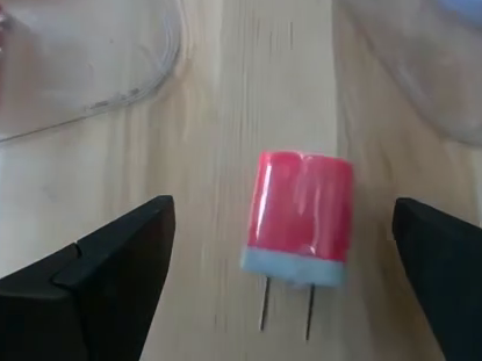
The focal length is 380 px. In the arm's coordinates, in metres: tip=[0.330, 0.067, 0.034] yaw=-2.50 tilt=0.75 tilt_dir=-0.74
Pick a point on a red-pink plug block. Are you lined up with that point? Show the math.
Red-pink plug block: at (302, 219)
Spot straight below the gripper: (284, 220)
Gap right in the picture ≈ 0.005 m
Gap up in the picture ≈ -0.001 m
Picture right, in the arm's axes = (cos(yaw), sin(yaw)) = (cos(-2.50), sin(-2.50)) = (-0.801, -0.598)
Picture up, in the arm's axes = (-sin(yaw), cos(yaw)) = (0.598, -0.801)
Move = gap right · picture right + gap up · picture up = 0.005 · (-0.801, -0.598) + (-0.001) · (0.598, -0.801) = (-0.005, -0.002) m
Target = tip + move = (0.330, 0.067) + (-0.005, -0.002) = (0.325, 0.065) m
Length of the move = √((-0.005)² + (-0.002)²) = 0.005 m
Lined up (within 0.02 m)? 0.005 < 0.02, so yes
